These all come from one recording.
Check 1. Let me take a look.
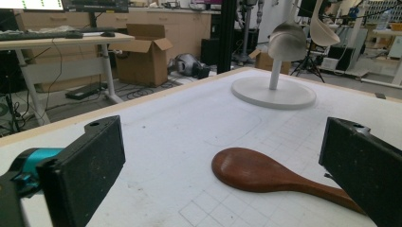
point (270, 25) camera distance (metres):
4.489
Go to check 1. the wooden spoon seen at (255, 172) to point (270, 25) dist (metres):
4.907
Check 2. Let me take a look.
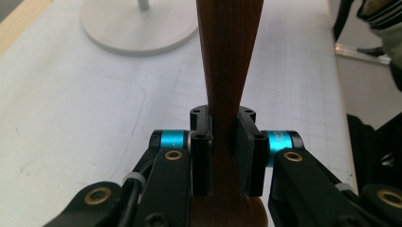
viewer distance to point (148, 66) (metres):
0.308
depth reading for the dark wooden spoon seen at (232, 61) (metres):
0.070
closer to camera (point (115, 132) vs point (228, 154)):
point (228, 154)
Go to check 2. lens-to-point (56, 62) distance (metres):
0.302
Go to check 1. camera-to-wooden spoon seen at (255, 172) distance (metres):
0.246
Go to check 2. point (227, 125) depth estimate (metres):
0.087
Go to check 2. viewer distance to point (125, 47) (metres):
0.308
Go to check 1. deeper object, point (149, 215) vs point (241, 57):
point (241, 57)
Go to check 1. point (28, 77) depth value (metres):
1.489
